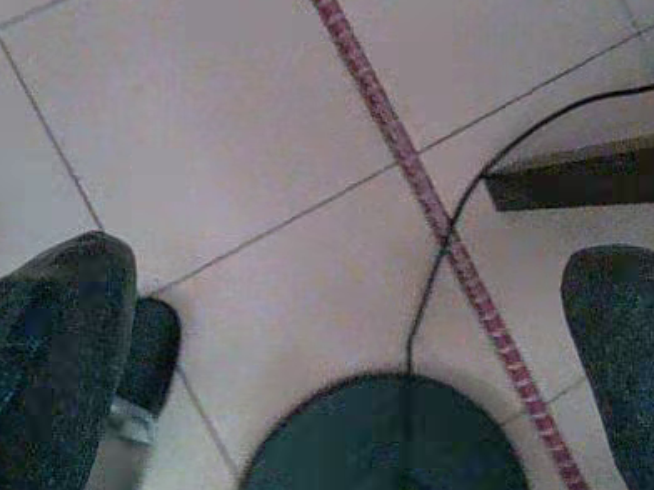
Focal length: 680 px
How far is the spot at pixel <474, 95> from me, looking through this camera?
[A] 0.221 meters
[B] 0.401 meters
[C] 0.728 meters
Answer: [C]
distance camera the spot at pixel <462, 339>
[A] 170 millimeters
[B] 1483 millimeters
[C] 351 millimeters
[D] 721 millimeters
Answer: [D]
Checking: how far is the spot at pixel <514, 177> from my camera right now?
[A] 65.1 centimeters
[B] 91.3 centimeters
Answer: [A]
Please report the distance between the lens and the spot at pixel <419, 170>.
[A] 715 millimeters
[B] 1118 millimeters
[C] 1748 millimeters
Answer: [A]
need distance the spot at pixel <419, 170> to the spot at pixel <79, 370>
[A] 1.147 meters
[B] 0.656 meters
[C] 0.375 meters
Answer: [B]
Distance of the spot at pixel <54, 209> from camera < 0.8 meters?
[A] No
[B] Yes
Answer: [B]
